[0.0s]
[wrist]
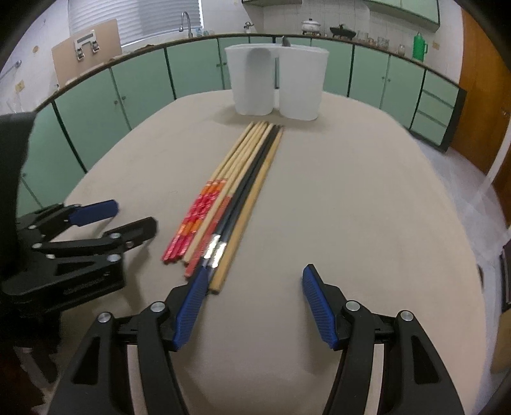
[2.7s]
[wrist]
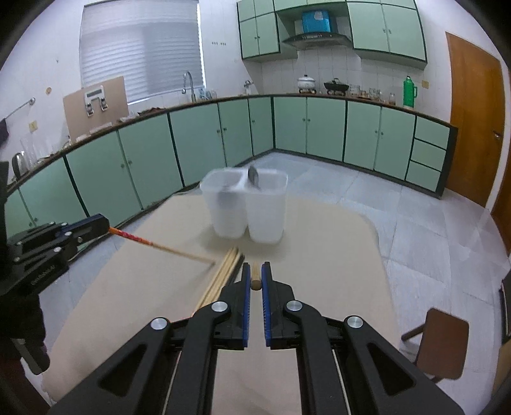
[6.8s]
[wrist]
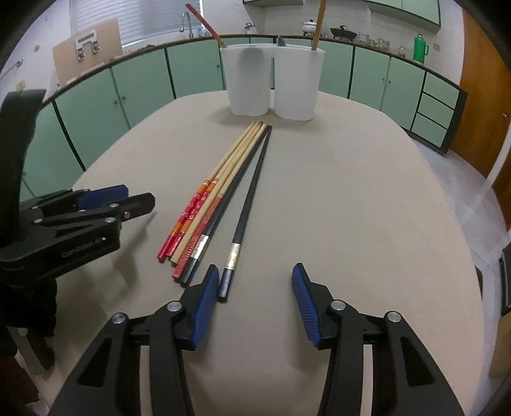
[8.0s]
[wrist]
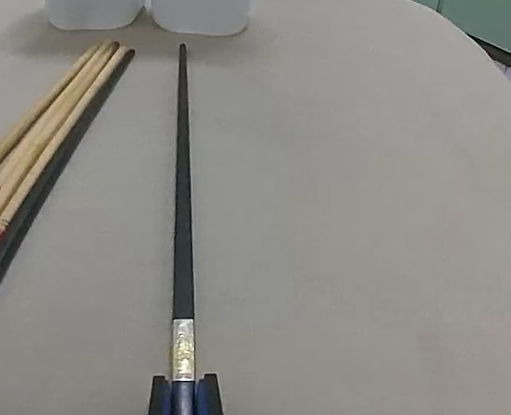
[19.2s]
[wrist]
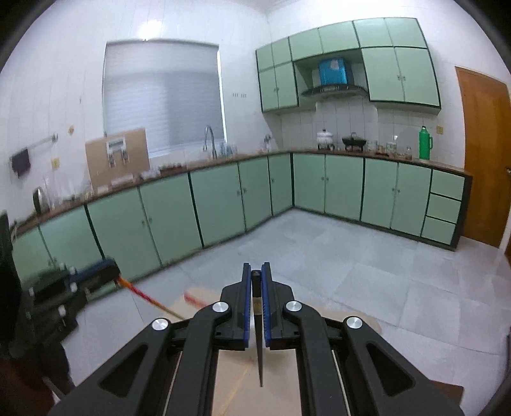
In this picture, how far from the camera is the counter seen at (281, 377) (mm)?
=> Around 301 mm.
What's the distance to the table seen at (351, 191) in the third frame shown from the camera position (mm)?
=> Around 165 mm.
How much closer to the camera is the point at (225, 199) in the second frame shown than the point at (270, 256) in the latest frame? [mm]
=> 1301 mm.
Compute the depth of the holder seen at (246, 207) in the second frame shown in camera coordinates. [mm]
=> Around 336 mm.
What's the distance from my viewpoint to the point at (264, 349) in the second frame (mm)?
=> Around 203 mm.
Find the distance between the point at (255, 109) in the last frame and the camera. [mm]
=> Around 2490 mm.
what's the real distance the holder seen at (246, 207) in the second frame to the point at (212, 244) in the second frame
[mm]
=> Around 112 mm.
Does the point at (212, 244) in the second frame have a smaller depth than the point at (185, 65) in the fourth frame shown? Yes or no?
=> No.
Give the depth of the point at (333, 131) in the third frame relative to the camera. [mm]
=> Around 245 mm.
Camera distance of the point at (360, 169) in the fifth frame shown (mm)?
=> Around 1784 mm.
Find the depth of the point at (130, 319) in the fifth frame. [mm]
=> Around 987 mm.
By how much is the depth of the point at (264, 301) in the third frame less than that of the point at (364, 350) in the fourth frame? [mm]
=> 23 mm.
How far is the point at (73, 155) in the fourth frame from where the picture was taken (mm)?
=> Around 187 mm.
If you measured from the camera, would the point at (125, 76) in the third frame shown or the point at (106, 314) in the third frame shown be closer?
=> The point at (106, 314) in the third frame shown.
